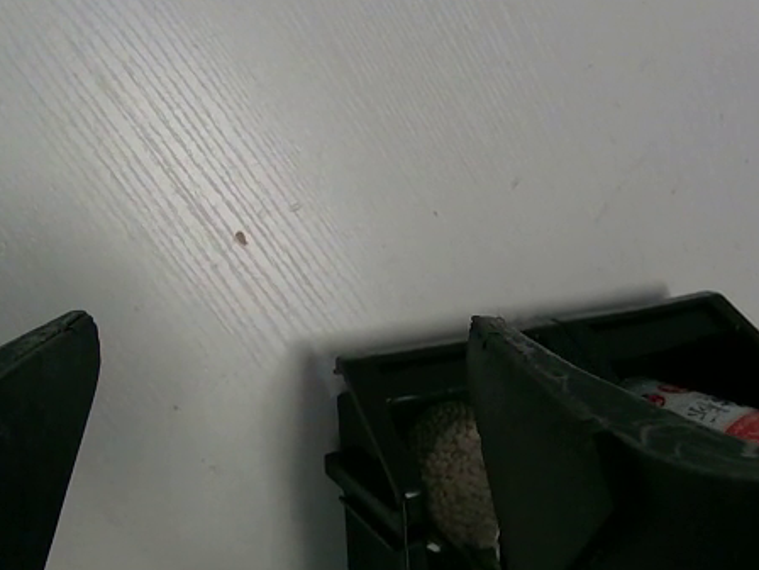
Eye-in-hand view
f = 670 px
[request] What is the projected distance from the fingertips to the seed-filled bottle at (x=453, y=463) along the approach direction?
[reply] 3.1 centimeters
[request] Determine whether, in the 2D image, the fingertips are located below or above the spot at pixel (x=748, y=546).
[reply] above
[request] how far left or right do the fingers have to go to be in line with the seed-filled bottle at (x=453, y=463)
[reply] right: 7.0 centimeters
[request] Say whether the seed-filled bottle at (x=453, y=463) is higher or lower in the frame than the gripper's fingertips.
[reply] lower
